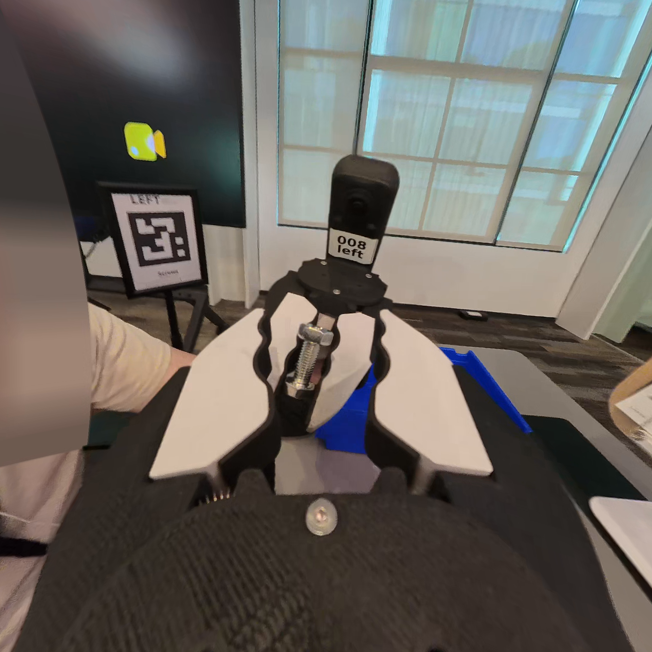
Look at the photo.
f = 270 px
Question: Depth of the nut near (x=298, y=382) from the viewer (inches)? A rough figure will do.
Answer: 6 inches

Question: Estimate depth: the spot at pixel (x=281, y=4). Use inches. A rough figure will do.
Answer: 85 inches

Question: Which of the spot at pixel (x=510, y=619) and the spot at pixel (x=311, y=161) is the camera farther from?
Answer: the spot at pixel (x=311, y=161)

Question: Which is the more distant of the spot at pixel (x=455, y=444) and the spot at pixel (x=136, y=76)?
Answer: the spot at pixel (x=136, y=76)

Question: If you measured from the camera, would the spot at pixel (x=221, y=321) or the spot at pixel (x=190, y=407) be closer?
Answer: the spot at pixel (x=190, y=407)

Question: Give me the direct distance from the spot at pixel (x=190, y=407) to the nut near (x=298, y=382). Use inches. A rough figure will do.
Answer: 3 inches

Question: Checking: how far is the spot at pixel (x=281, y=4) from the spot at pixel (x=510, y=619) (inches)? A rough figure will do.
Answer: 132 inches

